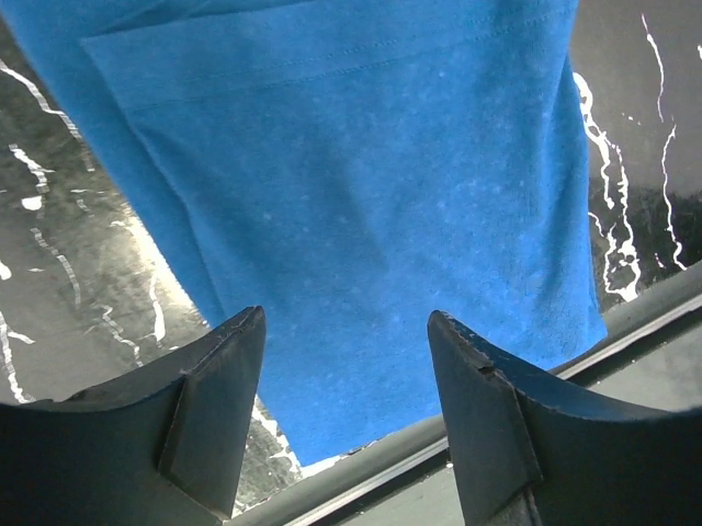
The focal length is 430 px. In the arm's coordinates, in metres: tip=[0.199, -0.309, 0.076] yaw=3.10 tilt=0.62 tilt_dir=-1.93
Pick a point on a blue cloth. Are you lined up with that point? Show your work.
Blue cloth: at (352, 224)
Where the gripper would land if lowered straight down: (322, 275)
Error right in the image ≈ 0.014 m
Error up in the image ≈ 0.025 m
Image right, in the arm's axes = (cos(yaw), sin(yaw)) = (cos(3.10), sin(3.10)) = (-0.999, 0.042)
Image up, in the arm's axes = (-sin(yaw), cos(yaw)) = (-0.042, -0.999)
Move = error right · image right + error up · image up = 0.014 · (-0.999, 0.042) + 0.025 · (-0.042, -0.999) = (-0.015, -0.024) m
New position = tip + move = (0.199, -0.309) + (-0.015, -0.024) = (0.184, -0.333) m
Distance to move = √((-0.015)² + (-0.024)²) = 0.028 m
Lined up (within 0.02 m)? 0.028 ≥ 0.02, so no
